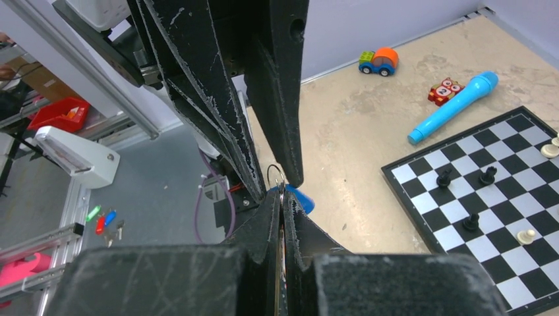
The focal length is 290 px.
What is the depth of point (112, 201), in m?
0.783
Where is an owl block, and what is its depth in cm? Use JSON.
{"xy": [443, 91], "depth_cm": 65.3}
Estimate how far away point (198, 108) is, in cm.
14.8
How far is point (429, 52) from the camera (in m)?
0.756
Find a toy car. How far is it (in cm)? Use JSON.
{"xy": [377, 62], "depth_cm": 74.1}
